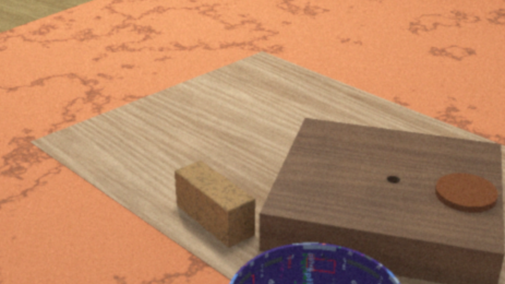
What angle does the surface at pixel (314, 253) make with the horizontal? around 85 degrees
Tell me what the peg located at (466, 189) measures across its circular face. around 0.053 m
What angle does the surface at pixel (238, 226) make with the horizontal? around 90 degrees
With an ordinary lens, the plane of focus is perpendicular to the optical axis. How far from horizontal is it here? around 60 degrees
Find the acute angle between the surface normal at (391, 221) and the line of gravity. around 0 degrees
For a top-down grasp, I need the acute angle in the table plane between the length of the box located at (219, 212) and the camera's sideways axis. around 51 degrees
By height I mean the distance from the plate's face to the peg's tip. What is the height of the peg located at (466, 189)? around 0.007 m
